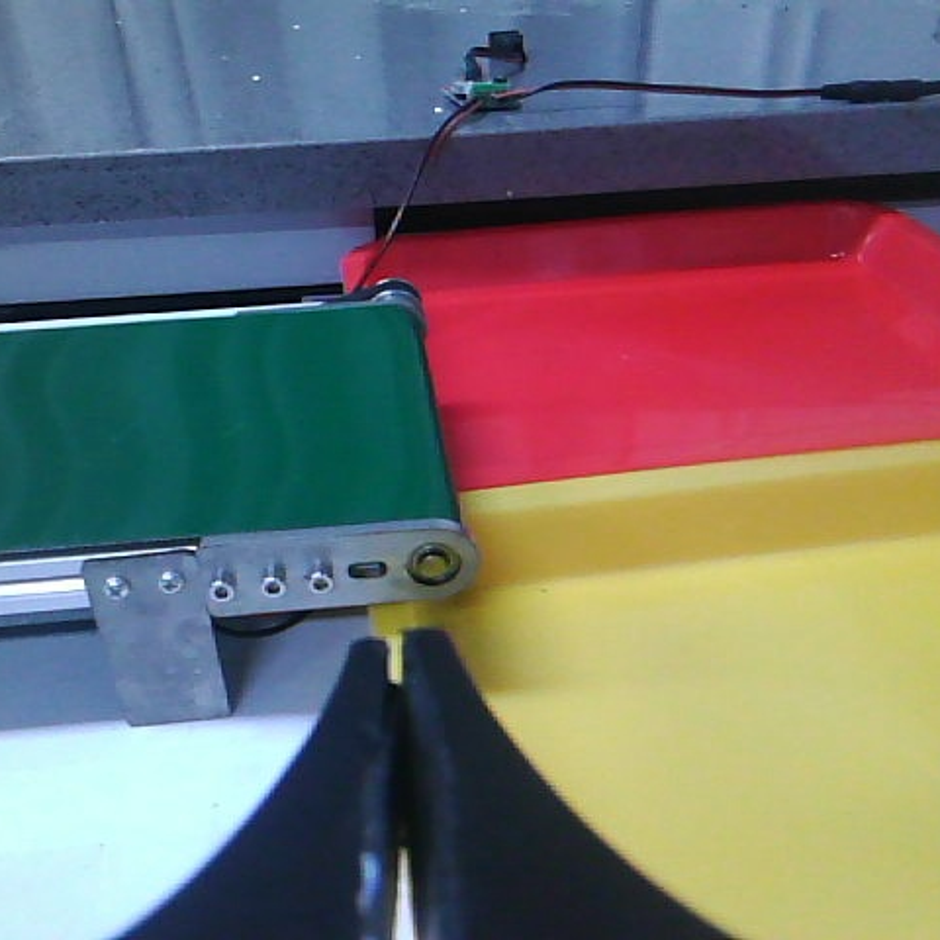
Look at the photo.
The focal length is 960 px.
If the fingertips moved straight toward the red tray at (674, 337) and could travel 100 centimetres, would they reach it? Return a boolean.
True
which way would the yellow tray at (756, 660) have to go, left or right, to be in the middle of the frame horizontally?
Left.
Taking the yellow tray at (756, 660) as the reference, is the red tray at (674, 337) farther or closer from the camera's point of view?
Farther.
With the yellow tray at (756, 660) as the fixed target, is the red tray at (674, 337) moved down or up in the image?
Down.
